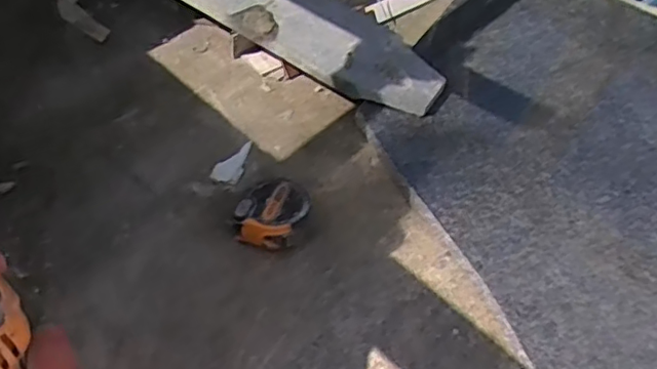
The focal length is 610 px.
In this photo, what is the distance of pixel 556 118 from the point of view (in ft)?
2.54

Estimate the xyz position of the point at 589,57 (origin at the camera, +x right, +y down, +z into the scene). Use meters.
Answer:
(0.370, -0.179, 0.864)

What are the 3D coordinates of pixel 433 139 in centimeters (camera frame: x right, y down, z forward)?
(12.2, -5.2, 70.8)

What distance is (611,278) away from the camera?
62.9cm

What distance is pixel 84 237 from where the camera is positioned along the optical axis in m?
0.60

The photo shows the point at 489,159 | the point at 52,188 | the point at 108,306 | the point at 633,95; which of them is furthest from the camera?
the point at 633,95

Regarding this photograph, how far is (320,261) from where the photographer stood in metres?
0.61

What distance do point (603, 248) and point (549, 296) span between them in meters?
0.10

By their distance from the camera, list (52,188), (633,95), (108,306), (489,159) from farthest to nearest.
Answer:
(633,95), (489,159), (52,188), (108,306)

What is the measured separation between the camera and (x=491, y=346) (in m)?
0.58

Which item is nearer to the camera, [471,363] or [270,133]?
[471,363]

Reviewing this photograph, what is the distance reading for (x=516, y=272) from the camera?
2.024 ft

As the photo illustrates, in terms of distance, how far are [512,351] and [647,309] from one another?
0.15 meters

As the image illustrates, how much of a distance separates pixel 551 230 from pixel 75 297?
1.584 feet

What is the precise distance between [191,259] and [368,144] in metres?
0.25

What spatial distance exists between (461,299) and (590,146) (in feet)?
0.93

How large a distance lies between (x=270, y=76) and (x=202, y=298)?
0.32 m

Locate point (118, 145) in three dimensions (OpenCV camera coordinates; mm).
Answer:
(-233, -44, 677)

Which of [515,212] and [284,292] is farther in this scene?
[515,212]

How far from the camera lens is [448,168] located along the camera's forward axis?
686mm

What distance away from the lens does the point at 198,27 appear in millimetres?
823

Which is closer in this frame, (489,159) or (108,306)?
(108,306)

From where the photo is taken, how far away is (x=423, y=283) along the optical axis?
0.62 meters
